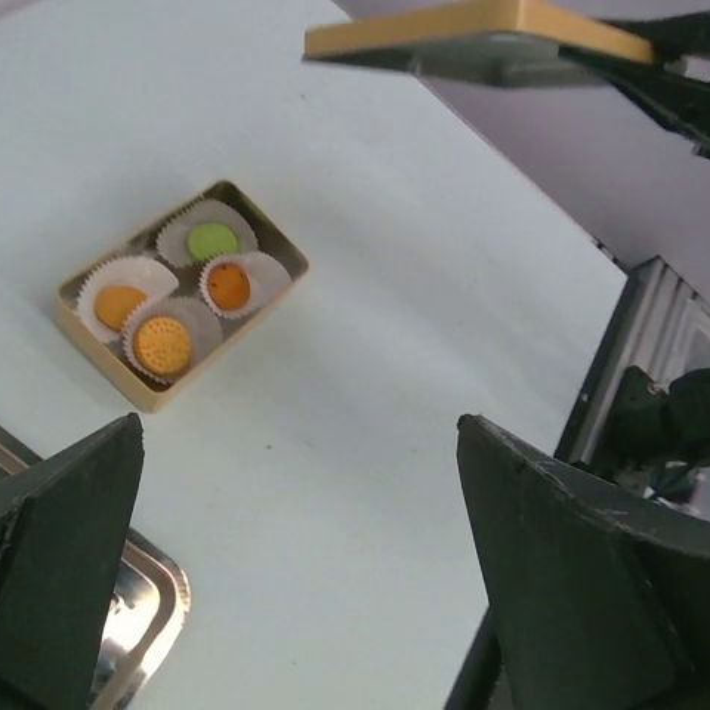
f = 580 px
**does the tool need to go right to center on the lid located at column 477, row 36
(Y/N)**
Y.

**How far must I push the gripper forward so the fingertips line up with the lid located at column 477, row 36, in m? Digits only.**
0.152

